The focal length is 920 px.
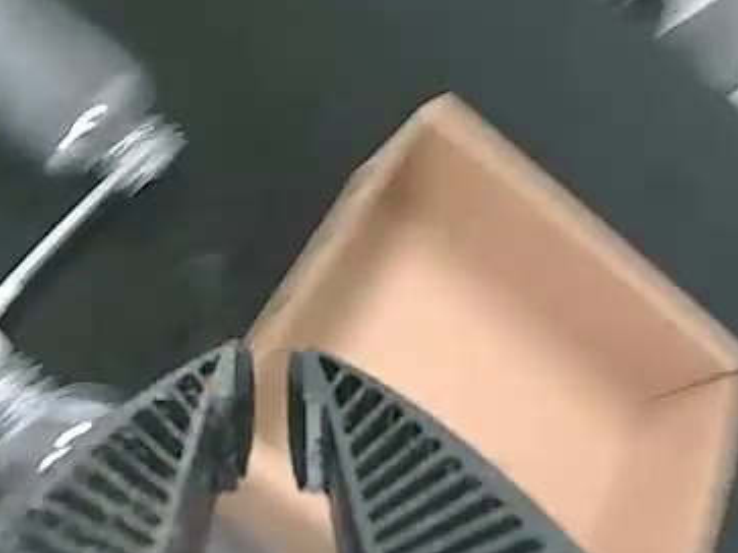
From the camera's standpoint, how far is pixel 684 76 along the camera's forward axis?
48.8 centimetres

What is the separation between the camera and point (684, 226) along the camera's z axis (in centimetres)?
44.0

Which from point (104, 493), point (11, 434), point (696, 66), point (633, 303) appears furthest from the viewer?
point (696, 66)

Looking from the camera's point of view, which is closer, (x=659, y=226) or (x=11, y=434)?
(x=11, y=434)

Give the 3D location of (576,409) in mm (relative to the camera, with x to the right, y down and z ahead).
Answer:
(79, 50, 359)

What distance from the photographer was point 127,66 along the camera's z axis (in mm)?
318

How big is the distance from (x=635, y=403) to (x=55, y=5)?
264mm

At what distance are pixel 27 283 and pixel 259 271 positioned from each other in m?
0.08

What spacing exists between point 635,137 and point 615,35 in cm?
6.0

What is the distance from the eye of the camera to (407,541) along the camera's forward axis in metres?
0.10

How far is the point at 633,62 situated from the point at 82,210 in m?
0.30

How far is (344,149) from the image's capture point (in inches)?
13.95

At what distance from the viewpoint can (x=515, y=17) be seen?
0.43 m

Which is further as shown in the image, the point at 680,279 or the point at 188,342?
the point at 680,279

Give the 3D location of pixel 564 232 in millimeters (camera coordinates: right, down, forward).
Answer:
(70, -16, 334)

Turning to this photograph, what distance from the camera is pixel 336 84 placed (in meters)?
0.36

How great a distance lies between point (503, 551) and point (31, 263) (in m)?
0.22

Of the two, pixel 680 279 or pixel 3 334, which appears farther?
pixel 680 279

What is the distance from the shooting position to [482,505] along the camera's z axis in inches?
3.99

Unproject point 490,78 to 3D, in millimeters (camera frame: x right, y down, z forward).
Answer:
(54, -88, 407)

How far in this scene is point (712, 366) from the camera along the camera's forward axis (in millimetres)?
343

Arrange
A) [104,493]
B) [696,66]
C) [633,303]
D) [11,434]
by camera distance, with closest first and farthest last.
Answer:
[104,493], [11,434], [633,303], [696,66]
